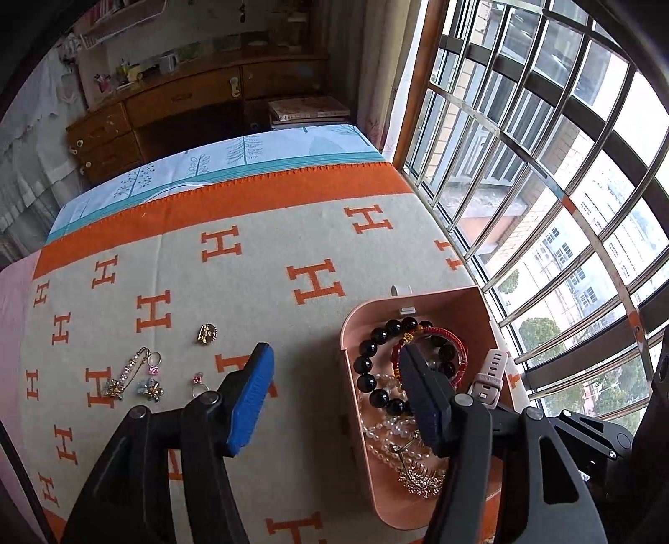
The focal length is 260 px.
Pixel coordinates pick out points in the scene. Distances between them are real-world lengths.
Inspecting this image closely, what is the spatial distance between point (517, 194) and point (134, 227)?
30.41 inches

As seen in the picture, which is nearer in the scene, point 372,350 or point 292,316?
point 372,350

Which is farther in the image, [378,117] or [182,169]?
[378,117]

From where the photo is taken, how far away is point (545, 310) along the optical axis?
0.466 meters

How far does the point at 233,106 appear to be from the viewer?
813 mm

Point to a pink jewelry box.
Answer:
[355, 330]

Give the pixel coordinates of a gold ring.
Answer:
(207,334)

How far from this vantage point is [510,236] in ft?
1.856

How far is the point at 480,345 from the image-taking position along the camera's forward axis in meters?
0.199

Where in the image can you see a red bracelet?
(453, 338)

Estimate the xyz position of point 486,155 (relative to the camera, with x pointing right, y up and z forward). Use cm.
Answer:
(41.0, 34.2, 53.5)

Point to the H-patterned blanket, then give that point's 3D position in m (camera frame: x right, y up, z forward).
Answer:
(250, 293), at (-0.080, -0.009, 0.241)

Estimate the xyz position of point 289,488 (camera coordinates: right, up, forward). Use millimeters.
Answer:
(-34, -162, 154)

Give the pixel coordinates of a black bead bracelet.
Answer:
(368, 360)

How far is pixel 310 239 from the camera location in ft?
0.918

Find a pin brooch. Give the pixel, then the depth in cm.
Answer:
[126,374], 18.0 cm

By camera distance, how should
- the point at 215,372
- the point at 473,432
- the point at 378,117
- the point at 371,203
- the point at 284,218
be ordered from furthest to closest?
1. the point at 378,117
2. the point at 371,203
3. the point at 284,218
4. the point at 215,372
5. the point at 473,432

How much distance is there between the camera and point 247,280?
247mm

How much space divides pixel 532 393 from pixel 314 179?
2.434ft

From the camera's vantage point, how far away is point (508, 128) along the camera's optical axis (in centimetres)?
43.8

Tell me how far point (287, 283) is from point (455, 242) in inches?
27.32

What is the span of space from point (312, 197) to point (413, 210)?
0.134 metres

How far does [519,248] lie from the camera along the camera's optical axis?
517mm
